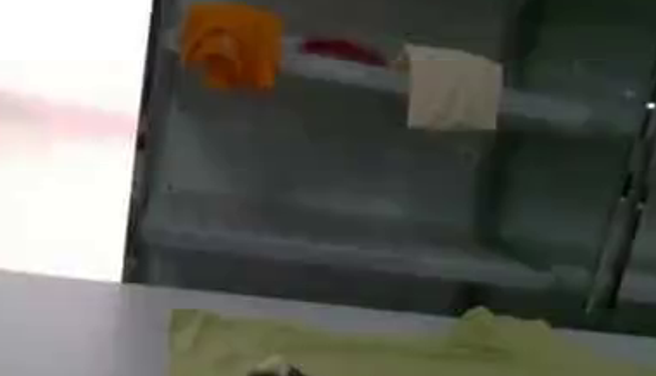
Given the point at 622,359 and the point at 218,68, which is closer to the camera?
the point at 622,359

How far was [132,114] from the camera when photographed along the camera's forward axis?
5.056 feet

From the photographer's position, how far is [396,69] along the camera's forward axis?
124.4 cm

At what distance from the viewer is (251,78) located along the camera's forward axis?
41.90 inches

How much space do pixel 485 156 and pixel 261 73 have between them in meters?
0.807

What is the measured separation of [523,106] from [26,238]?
1330 millimetres

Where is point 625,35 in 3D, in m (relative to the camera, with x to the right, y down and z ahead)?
(0.636, -0.325, 1.369)

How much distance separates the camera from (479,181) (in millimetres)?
1649

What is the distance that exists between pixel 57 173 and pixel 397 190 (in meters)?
0.947

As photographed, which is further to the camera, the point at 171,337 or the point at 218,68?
the point at 218,68

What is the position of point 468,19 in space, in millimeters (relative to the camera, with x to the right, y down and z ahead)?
(359, -436, 1608)

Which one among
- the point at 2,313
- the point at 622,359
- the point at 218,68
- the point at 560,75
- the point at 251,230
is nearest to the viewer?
the point at 2,313

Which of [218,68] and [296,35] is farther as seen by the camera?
[296,35]

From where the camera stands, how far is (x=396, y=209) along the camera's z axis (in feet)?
5.265

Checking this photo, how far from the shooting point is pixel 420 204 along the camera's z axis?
161.9 cm

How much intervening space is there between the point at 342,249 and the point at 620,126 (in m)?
0.608

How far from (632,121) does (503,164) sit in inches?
15.63

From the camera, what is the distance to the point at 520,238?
1519 millimetres

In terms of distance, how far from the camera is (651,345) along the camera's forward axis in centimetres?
69.5

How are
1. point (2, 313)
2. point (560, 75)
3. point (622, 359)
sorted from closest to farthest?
point (2, 313) < point (622, 359) < point (560, 75)

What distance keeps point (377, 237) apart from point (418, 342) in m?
0.809

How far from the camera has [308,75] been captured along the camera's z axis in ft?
3.744

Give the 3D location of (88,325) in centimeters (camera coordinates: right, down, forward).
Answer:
(-19.2, 10.9, 42.9)
